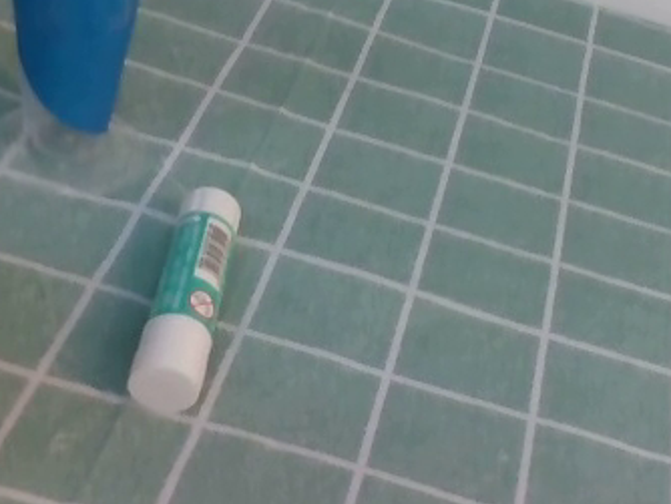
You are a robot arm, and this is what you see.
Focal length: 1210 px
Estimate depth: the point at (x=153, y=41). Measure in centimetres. ~50.9 centimetres
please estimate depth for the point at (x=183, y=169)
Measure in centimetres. ~45.0 centimetres
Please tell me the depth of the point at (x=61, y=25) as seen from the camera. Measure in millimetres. ~391 millimetres
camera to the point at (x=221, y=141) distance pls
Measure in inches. ~18.4 inches
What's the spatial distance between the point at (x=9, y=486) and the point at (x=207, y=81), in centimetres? ~21.1 centimetres
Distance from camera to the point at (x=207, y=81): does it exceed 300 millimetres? Yes
